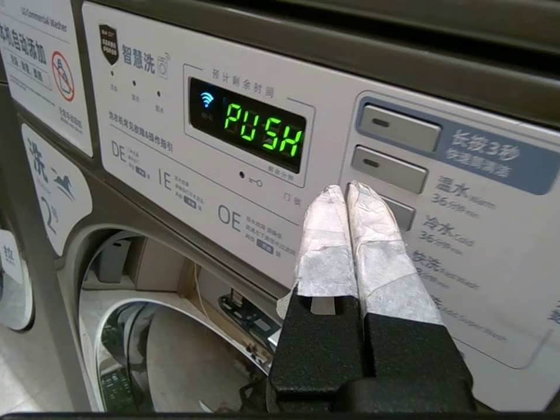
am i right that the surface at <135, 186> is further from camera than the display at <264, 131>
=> yes
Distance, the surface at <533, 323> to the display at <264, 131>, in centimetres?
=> Roughly 12.9 centimetres.
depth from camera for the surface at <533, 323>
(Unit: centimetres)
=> Approximately 12.1 centimetres.
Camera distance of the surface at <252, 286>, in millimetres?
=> Close to 210 millimetres.
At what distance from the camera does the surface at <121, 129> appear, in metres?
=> It's roughly 0.247 metres from the lens.
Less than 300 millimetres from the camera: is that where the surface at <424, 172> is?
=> yes
